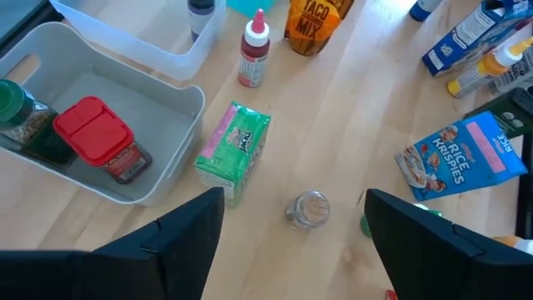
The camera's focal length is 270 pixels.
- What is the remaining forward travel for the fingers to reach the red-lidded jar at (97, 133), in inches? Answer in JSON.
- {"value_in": 5.6}
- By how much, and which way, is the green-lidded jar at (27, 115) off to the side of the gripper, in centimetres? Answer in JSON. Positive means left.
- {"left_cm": 21.8}
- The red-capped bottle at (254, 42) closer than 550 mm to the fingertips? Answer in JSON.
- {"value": true}
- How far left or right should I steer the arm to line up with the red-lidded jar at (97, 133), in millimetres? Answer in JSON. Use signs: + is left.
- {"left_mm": 170}
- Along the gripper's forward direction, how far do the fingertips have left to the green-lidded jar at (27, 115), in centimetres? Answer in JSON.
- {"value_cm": 12.9}
